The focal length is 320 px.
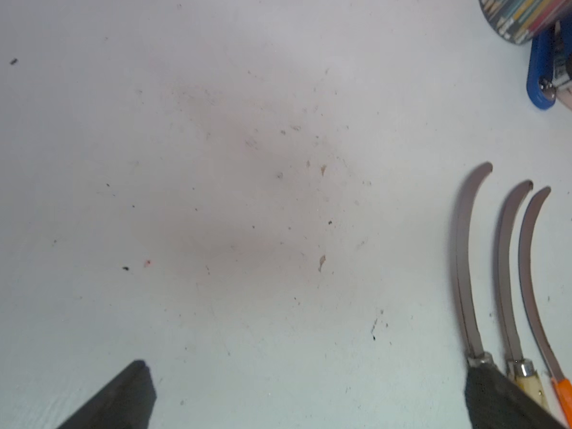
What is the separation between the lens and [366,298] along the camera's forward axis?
22.8 cm

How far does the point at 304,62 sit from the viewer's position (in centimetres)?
24.9

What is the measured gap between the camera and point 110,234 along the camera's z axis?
0.189 meters

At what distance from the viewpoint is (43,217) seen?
18.1 centimetres

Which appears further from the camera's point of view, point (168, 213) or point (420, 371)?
point (420, 371)

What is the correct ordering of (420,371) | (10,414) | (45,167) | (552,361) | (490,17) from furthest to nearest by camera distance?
(490,17) > (552,361) > (420,371) > (45,167) > (10,414)

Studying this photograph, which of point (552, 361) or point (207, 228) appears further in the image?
point (552, 361)

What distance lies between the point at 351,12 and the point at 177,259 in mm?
240

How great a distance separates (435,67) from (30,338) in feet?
1.152

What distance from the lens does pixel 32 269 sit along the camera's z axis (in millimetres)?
176

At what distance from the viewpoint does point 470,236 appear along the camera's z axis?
26.7 centimetres

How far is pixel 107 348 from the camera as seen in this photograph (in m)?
0.180

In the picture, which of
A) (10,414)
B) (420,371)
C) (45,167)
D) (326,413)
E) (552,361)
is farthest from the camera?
(552,361)

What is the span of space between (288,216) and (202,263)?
6.2cm

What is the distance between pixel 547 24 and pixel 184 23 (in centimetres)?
36.6

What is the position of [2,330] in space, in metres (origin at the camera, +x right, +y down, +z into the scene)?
(-0.138, 0.053, 0.169)

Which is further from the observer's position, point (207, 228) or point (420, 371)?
point (420, 371)

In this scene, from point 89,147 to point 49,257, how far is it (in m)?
0.061

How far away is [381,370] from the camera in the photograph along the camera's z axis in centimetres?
22.2

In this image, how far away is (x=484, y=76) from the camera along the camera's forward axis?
31.3 centimetres

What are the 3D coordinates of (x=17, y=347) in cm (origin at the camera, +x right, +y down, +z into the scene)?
(-13.1, 6.0, 16.9)

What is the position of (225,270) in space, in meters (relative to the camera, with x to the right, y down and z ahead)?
(-0.036, 0.032, 0.204)

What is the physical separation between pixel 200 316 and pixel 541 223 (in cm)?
31.7
